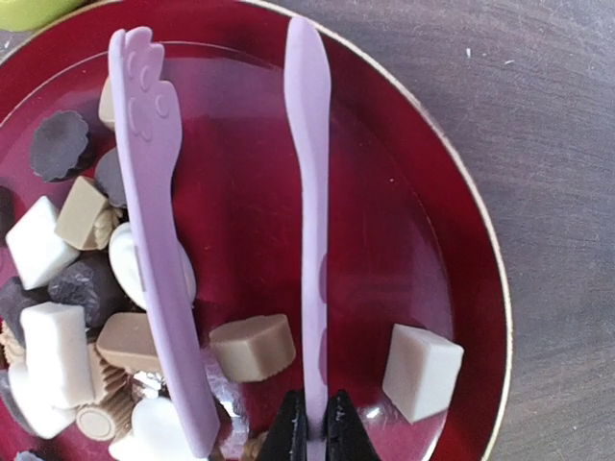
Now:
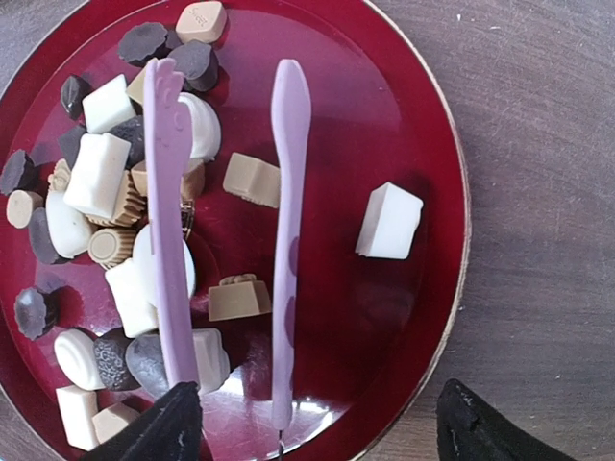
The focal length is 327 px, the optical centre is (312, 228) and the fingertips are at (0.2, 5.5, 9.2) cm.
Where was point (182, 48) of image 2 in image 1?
[108, 158]
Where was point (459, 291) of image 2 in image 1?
[499, 424]
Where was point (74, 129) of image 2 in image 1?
[7, 286]
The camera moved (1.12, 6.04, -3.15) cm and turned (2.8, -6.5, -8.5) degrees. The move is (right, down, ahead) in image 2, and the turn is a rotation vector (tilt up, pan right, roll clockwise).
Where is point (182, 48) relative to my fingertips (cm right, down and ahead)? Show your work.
Same point in image 1: (108, 158)
Lens distortion: too large to triangulate
Estimated depth ≈ 13.8 cm
Right of the camera ≈ -6.5 cm
Down from the camera ≈ -9.0 cm
Offset = (right, down, depth) - fingertips = (-6.5, -9.0, 13.8) - (0.2, 5.5, 9.2) = (-6.7, -14.5, 4.6) cm
Between the fingers? no
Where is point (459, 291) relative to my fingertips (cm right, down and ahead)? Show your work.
Same point in image 1: (499, 424)
Lens distortion: too large to triangulate
Estimated depth ≈ 10.9 cm
Right of the camera ≈ 5.4 cm
Down from the camera ≈ 2.3 cm
Offset = (right, down, depth) - fingertips = (5.4, 2.3, 10.9) - (0.2, 5.5, 9.2) = (5.2, -3.2, 1.7) cm
Between the fingers? no
